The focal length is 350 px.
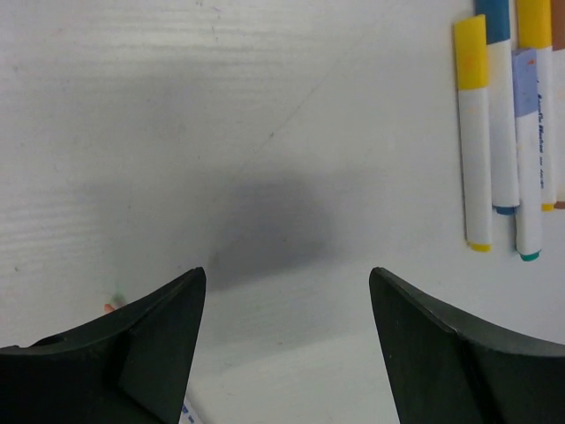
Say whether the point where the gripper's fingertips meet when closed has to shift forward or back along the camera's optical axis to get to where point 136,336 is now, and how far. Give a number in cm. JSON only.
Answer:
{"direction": "back", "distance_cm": 6.7}

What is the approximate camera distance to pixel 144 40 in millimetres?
125

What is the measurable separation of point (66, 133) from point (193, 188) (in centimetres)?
5.0

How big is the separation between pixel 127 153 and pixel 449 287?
192mm

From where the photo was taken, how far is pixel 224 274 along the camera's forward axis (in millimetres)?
165

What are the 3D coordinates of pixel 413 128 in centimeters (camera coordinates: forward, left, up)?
(16.9, -6.0, 4.3)

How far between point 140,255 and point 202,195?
0.124 ft

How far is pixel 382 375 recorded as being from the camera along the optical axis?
0.222 meters

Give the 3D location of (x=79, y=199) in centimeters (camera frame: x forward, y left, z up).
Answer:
(13.6, 8.3, 0.7)

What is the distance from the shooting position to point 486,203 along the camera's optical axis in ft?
0.618

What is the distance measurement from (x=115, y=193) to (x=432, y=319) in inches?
4.86

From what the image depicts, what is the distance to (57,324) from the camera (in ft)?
0.491

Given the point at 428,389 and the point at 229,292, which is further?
the point at 229,292

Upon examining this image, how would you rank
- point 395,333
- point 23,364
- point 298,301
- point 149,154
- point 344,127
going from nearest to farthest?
point 23,364 < point 395,333 < point 149,154 < point 344,127 < point 298,301

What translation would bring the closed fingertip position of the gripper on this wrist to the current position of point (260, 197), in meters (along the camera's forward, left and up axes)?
(0.008, 0.012, 0.027)

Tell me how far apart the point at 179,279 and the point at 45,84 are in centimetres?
8.3

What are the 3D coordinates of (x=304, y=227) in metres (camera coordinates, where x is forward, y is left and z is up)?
(0.169, -0.007, -0.005)

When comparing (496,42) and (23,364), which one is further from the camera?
(496,42)

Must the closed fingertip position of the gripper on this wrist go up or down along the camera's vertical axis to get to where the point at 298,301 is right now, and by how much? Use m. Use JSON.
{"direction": "down", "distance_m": 0.026}

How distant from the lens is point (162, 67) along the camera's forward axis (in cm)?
12.9

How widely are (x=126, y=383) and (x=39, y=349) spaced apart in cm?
2.1

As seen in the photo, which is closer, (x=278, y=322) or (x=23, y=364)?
(x=23, y=364)

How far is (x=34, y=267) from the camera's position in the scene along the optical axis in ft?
0.457

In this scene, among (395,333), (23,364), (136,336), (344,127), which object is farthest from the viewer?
(344,127)

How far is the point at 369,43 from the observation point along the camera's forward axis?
0.149 meters

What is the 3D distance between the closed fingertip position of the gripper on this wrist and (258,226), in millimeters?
23

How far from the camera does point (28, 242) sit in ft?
0.445
